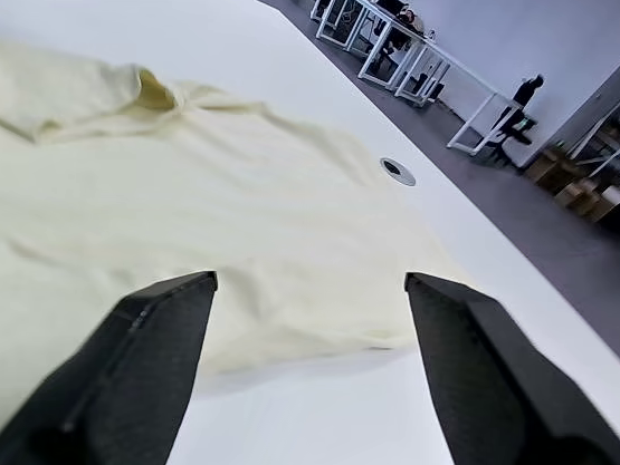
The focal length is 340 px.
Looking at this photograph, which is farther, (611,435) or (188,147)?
(188,147)

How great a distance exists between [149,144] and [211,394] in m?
0.19

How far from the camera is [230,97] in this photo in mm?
369

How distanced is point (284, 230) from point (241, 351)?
10.6 cm

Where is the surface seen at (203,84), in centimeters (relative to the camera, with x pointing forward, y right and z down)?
(36.5, -10.9, -15.2)

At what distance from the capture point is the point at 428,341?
86mm

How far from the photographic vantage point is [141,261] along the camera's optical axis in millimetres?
175

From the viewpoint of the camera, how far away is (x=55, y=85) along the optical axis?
9.74 inches

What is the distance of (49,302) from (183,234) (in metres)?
0.08

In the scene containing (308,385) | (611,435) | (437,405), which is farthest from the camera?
(308,385)

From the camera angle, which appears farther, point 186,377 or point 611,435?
point 186,377

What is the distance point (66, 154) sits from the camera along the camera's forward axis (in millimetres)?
209

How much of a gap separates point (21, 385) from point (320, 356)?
0.13 meters

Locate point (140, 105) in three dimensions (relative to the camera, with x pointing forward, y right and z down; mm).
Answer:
(278, -133, -99)

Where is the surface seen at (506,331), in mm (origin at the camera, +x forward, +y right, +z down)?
(62, 37, 19)

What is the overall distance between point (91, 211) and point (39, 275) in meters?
0.05

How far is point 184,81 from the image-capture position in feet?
1.15

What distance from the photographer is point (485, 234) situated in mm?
461

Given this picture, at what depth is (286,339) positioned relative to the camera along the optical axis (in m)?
0.18

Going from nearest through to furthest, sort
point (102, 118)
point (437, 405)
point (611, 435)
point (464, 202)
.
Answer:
point (611, 435)
point (437, 405)
point (102, 118)
point (464, 202)

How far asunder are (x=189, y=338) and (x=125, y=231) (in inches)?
4.93

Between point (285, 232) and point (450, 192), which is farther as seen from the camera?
point (450, 192)

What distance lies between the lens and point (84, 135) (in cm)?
22.7
